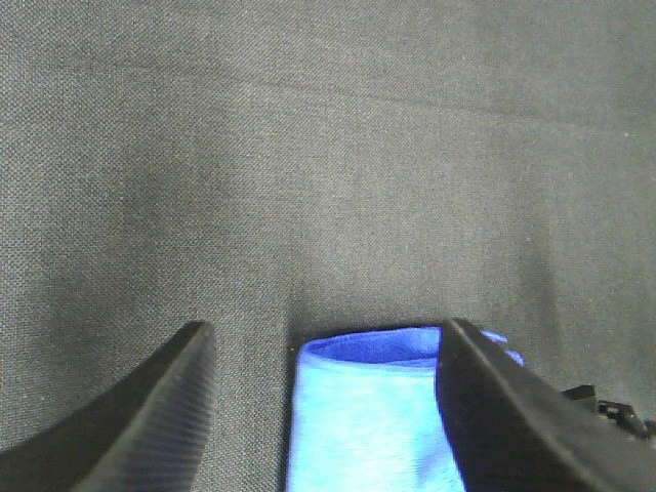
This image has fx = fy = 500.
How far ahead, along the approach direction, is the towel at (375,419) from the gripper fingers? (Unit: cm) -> 11.2cm.
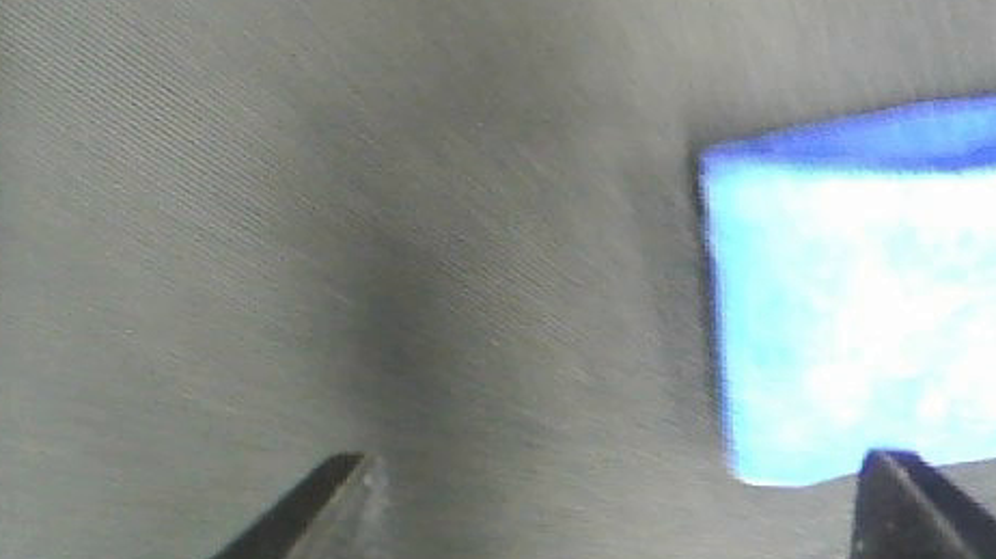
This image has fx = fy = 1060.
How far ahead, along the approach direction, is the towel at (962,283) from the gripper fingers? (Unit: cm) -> 21.5cm.
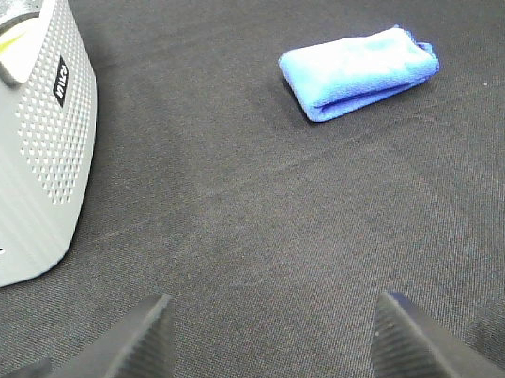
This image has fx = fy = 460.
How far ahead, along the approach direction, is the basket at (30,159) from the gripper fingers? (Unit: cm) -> 26.6cm.
